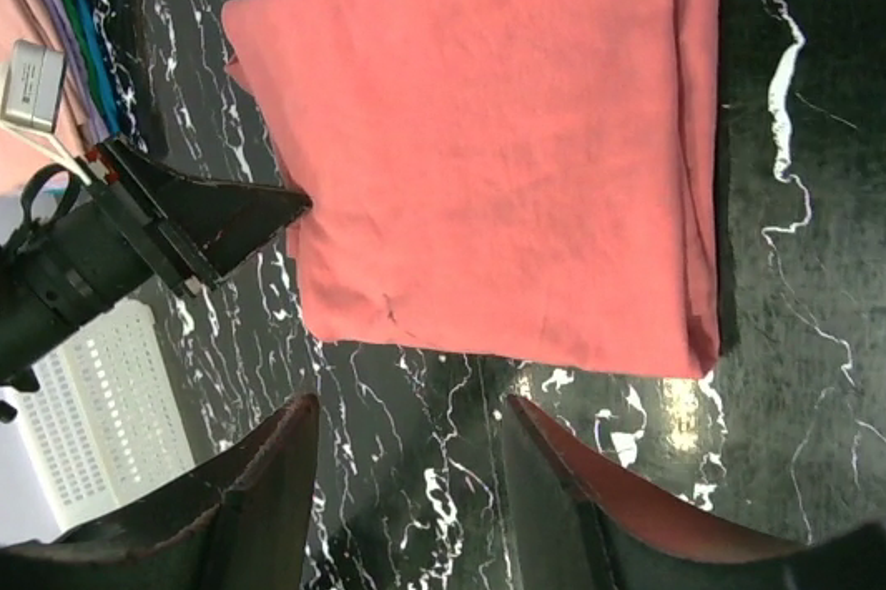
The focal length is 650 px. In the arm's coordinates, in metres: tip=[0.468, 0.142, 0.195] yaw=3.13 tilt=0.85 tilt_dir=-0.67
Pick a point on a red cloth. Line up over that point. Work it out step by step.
Red cloth: at (484, 92)
Where the gripper would land: (680, 255)
Offset right in the picture: about -0.095 m
Offset up in the picture: about 0.060 m
Picture right, in the arm's axes = (cos(yaw), sin(yaw)) = (cos(3.13), sin(3.13)) = (-1.000, 0.012)
Picture up, in the arm's axes = (-sin(yaw), cos(yaw)) = (-0.012, -1.000)
Move = offset right * picture right + offset up * picture up = -0.095 * (-1.000, 0.012) + 0.060 * (-0.012, -1.000) = (0.094, -0.061) m
New position = tip + move = (0.468, 0.142) + (0.094, -0.061) = (0.562, 0.081) m
Length of the move = sqrt(0.094^2 + (-0.061)^2) = 0.112 m
Lined up already (within 0.02 m)? 0.112 >= 0.02, so no
